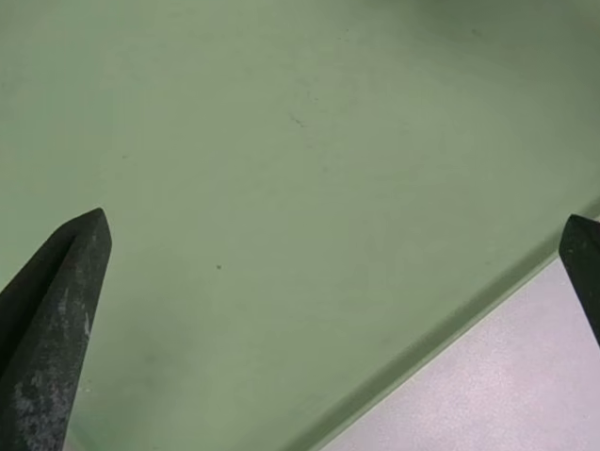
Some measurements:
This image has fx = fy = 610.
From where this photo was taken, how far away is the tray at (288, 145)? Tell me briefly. Maybe 288 mm.
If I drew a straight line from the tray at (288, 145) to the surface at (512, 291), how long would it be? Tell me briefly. About 125 mm.
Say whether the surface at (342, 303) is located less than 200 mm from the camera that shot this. No.
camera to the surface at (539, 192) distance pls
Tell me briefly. Maybe 307 mm.
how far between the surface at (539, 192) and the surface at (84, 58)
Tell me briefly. Around 229 mm.
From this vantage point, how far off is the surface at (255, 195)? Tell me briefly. Looks like 278 mm.
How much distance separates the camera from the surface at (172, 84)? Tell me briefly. It's roughly 285 mm from the lens.
